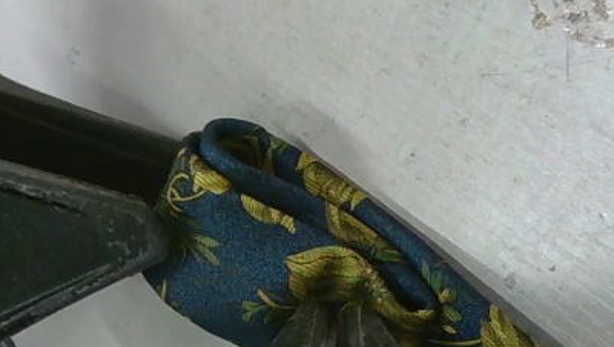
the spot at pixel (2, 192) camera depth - 14.4 centimeters
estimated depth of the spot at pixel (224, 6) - 20.2 centimeters
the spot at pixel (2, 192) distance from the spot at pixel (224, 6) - 8.8 centimeters
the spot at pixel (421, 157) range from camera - 15.3 centimeters
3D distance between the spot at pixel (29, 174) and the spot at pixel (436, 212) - 8.9 centimeters
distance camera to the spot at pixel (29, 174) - 14.6 centimeters
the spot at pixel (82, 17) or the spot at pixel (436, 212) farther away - the spot at pixel (82, 17)
